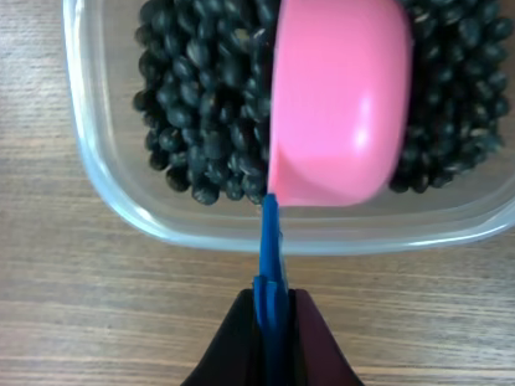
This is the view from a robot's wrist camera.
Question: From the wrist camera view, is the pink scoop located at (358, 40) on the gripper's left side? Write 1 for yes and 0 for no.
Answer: 0

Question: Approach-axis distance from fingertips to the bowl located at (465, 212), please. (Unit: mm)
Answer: 42mm

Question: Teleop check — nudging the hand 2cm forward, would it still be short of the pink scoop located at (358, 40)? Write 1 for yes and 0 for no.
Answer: 1

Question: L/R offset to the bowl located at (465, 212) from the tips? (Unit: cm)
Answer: 6.3cm to the right

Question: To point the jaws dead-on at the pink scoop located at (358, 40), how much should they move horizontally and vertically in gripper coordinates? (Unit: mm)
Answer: 22mm to the right, 56mm up

